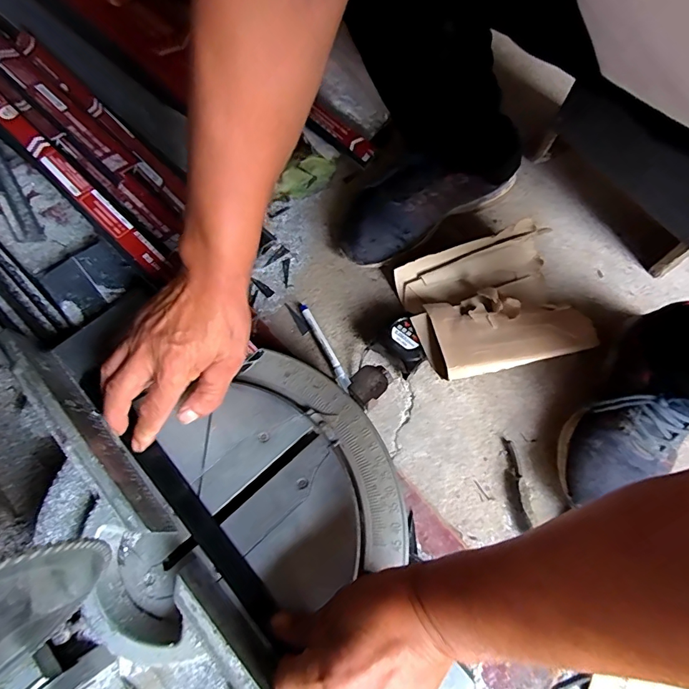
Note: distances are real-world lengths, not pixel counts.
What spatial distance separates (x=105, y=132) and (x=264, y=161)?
415 millimetres

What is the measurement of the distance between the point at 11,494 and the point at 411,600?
432 millimetres

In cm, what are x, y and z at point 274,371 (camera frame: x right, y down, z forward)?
(-7.3, 2.8, 45.7)

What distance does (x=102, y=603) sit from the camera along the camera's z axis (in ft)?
1.15

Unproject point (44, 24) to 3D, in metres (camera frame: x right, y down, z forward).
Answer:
(-0.445, -0.475, 0.657)

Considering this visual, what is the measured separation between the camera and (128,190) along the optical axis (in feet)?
1.86

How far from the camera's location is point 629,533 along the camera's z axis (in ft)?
0.69

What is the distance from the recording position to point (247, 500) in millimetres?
401

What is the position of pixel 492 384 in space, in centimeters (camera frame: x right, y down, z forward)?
(18.8, 5.1, 56.1)

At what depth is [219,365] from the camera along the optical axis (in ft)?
1.24

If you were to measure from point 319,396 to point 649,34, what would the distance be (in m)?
0.36

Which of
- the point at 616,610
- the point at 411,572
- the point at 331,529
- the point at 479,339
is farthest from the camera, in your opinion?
the point at 479,339

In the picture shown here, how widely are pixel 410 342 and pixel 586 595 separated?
34.4cm

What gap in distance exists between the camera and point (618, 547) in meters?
0.21

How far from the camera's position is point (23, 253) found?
0.56 m

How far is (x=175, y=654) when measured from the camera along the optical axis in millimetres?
334

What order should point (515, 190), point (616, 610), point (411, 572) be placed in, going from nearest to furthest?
1. point (616, 610)
2. point (411, 572)
3. point (515, 190)

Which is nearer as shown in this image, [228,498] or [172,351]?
[172,351]

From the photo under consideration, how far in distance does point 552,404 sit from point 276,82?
0.47 metres

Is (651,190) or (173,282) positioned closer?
(173,282)

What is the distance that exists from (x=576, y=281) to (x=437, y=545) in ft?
1.33

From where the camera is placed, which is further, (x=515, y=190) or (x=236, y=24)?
(x=515, y=190)

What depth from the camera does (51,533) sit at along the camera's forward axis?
38.6 centimetres
